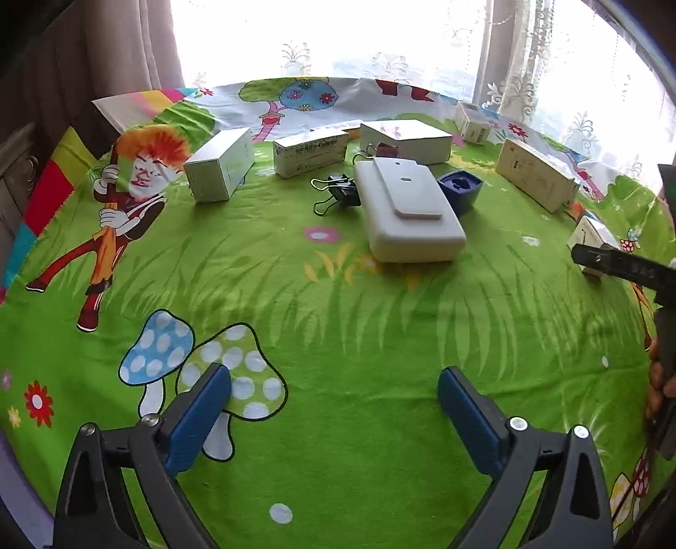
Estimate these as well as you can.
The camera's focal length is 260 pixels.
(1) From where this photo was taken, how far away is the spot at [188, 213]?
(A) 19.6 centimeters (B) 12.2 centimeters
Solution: (A)
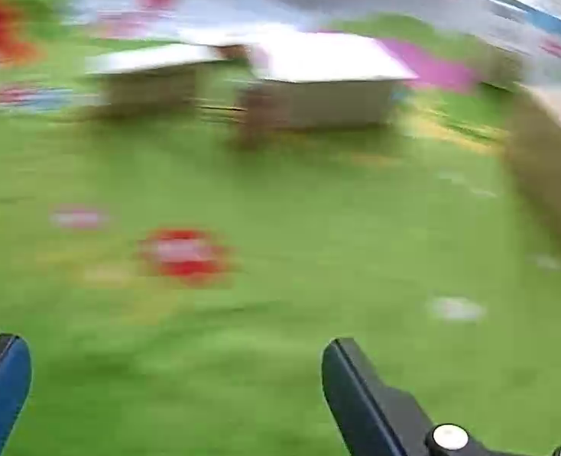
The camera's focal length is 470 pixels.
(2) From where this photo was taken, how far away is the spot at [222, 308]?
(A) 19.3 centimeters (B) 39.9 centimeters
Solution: (A)
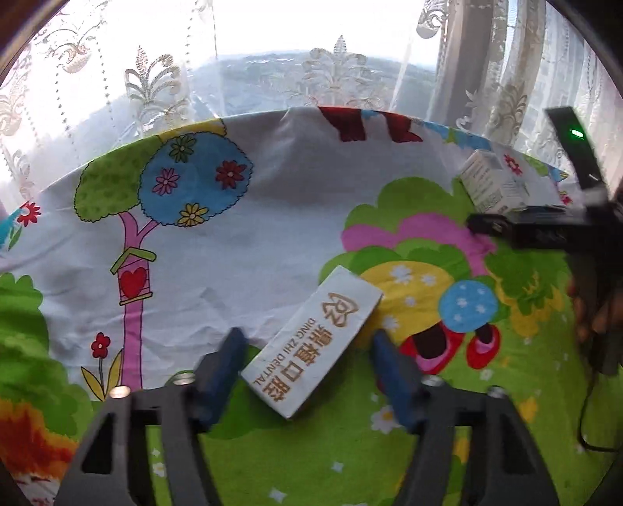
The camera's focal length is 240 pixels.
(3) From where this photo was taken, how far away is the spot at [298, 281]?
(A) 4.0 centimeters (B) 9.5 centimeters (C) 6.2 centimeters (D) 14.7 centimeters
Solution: (D)
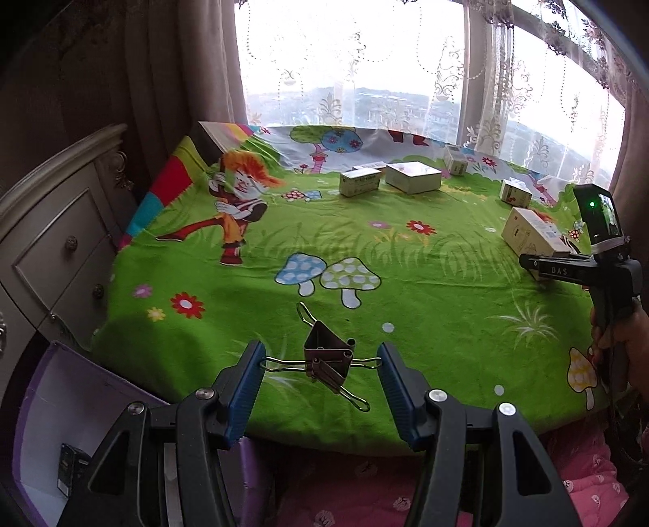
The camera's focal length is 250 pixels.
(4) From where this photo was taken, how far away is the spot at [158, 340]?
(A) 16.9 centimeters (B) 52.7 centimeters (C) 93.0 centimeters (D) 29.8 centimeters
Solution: (A)
